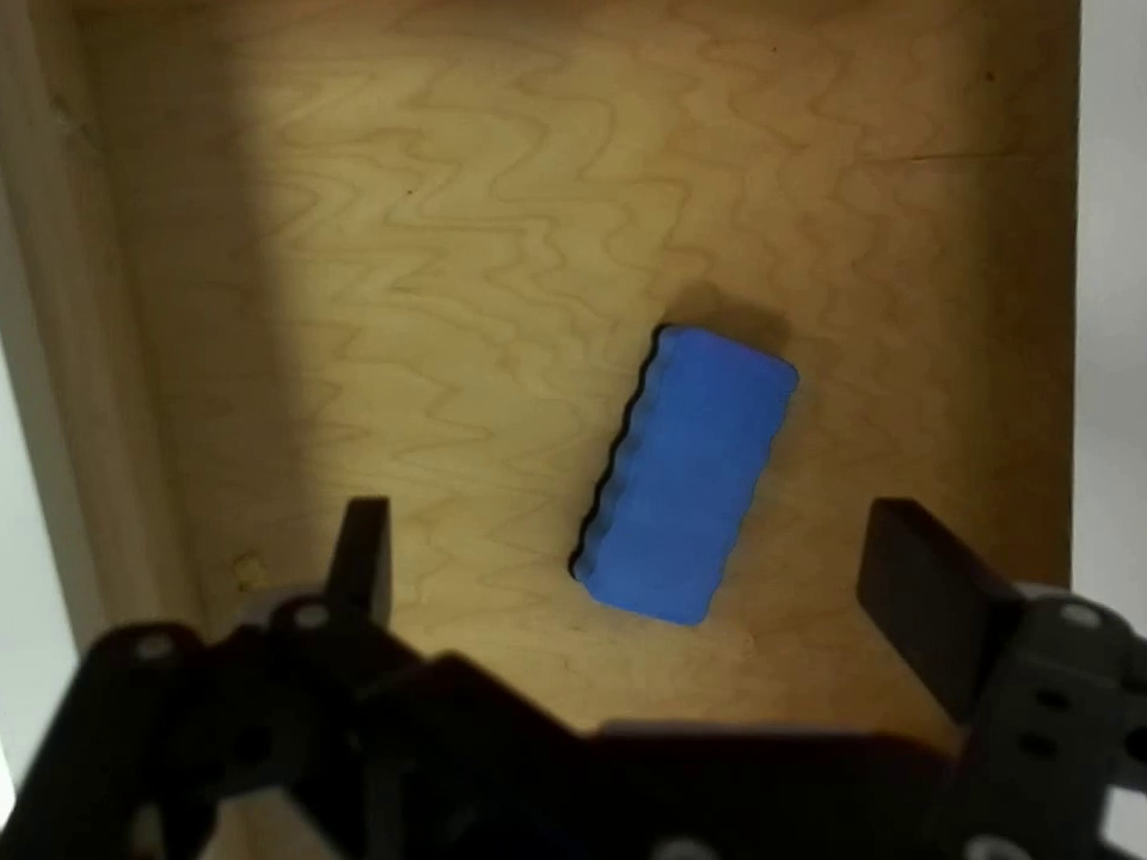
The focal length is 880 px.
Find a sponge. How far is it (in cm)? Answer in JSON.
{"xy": [684, 478], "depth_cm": 32.3}
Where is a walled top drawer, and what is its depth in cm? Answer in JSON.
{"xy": [455, 239], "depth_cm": 31.1}
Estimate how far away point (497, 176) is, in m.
0.31
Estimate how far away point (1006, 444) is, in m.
0.39
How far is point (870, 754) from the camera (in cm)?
9.2
